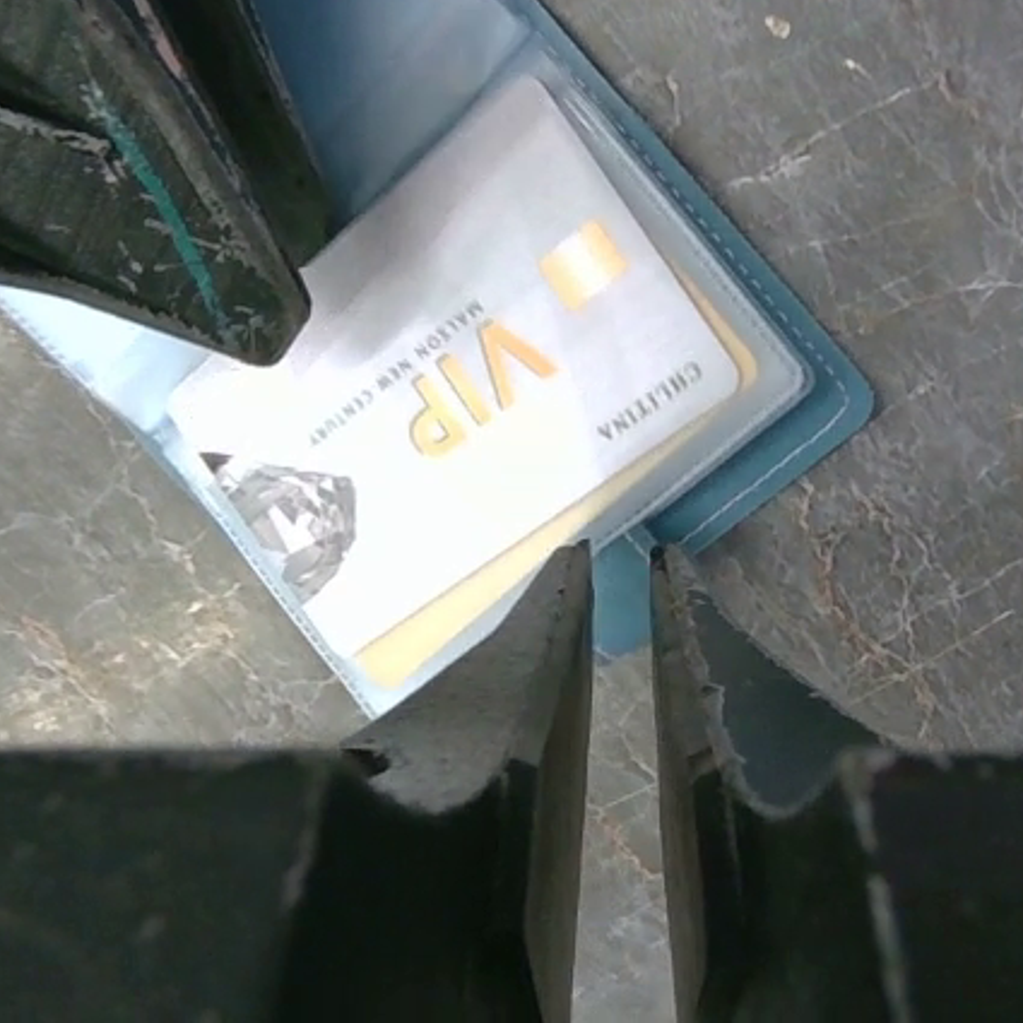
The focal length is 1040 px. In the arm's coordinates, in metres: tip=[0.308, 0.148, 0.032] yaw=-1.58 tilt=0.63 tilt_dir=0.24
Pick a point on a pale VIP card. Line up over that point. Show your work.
Pale VIP card: pixel (518, 359)
Where the gripper would land: (633, 537)
Gap right in the picture ~ -0.017 m
Gap up in the picture ~ 0.027 m
Picture right, in the arm's axes = (cos(yaw), sin(yaw)) = (cos(-1.58), sin(-1.58)) = (-0.009, -1.000)
Picture up, in the arm's axes = (-sin(yaw), cos(yaw)) = (1.000, -0.009)
Move = gap right * picture right + gap up * picture up = -0.017 * (-0.009, -1.000) + 0.027 * (1.000, -0.009) = (0.027, 0.017) m
Goal = tip + move = (0.308, 0.148) + (0.027, 0.017) = (0.335, 0.165) m
Distance to move = sqrt(0.027**2 + 0.017**2) = 0.032 m
Lined up already (within 0.02 m)? 0.032 >= 0.02, so no
